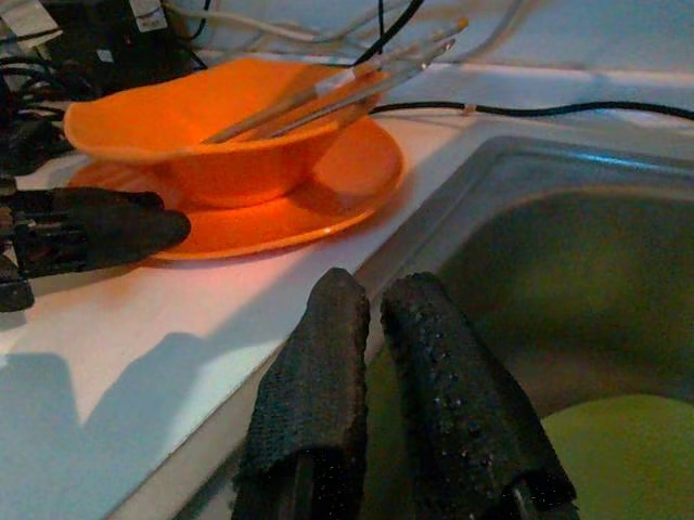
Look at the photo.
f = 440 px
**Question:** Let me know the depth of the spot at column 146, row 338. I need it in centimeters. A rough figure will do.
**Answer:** 19 cm

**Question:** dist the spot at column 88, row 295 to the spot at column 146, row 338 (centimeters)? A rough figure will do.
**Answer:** 5 cm

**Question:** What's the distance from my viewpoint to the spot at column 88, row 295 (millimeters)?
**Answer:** 223 mm

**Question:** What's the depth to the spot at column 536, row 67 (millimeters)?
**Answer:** 355 mm

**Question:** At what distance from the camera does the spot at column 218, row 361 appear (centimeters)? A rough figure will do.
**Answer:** 18 cm

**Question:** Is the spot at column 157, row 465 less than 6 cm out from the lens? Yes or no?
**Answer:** No

